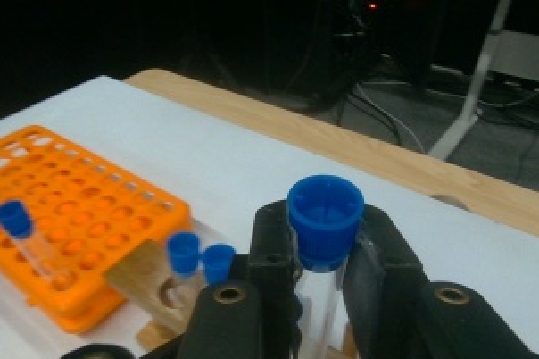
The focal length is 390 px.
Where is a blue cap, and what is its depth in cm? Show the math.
Pixel: (325, 200)
Opposite edges: (325, 175), (325, 270)
Apparent span = 270 - 175 = 95 px
Real span ~ 1.9 cm
Distance from the camera = focal length * real span / apparent span = 390 * 1.9 / 95 = 7.8 cm
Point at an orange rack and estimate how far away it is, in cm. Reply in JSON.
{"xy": [97, 209], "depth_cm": 31.5}
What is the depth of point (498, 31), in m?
1.367
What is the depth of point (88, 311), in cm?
27.1
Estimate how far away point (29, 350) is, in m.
0.278
